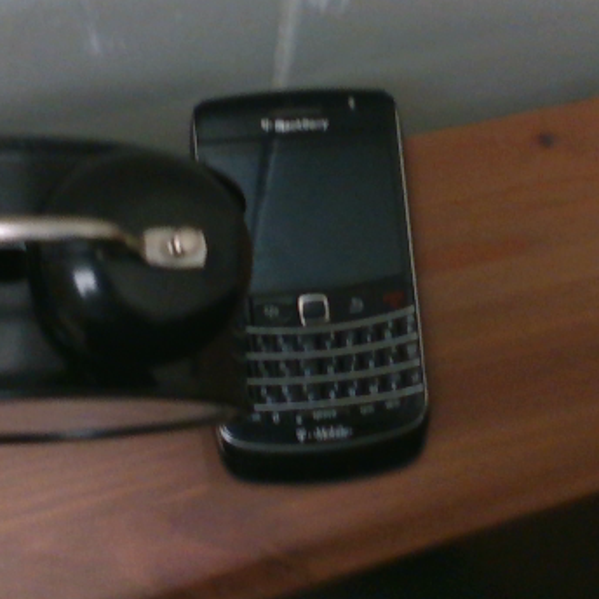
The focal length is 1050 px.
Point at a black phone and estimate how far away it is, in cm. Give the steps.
Pixel: (314, 281)
Endpoints: (294, 93), (327, 460)
Apparent span = √((327 − 294)² + (460 − 93)²) = 368 px
Real span ≈ 11.1 cm
Depth = focal length × real span ÷ apparent span = 1050 × 11.1 ÷ 368 = 31.7 cm
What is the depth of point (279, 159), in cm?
31.9
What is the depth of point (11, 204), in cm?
21.6
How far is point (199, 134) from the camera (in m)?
0.318
